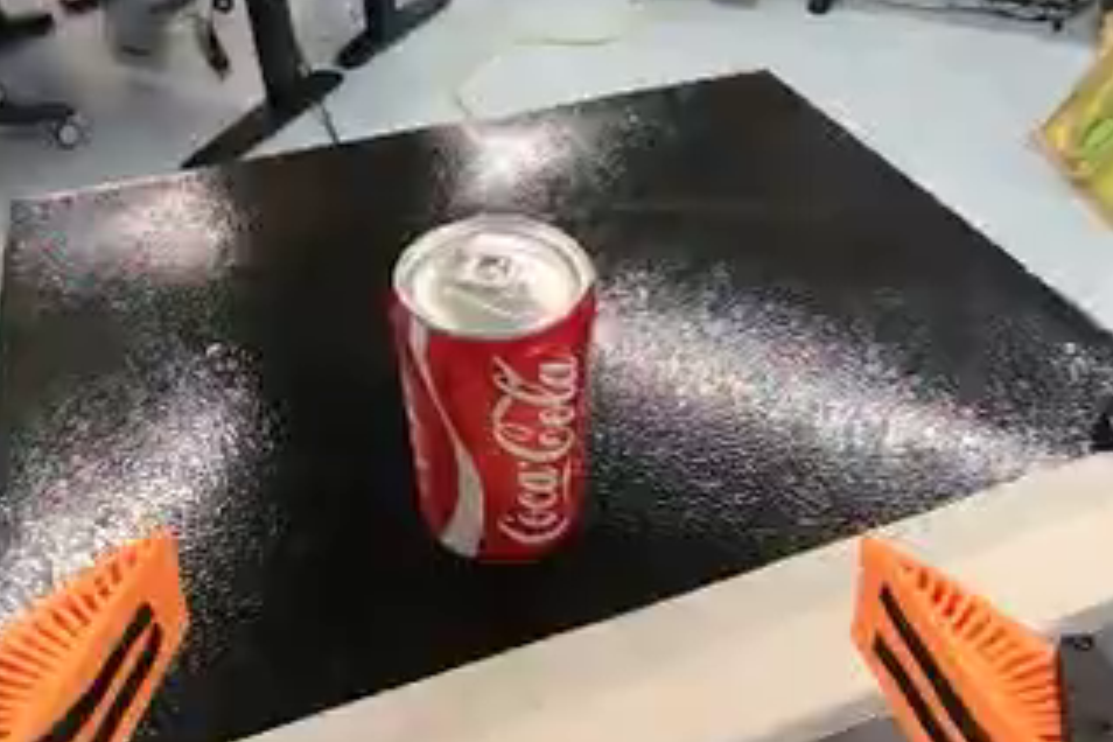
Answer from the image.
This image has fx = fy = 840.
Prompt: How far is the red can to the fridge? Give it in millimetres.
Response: About 201 millimetres

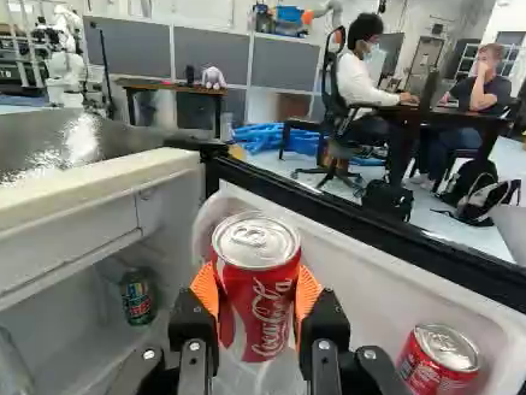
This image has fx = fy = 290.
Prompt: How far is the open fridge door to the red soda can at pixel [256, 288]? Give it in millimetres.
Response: About 193 millimetres

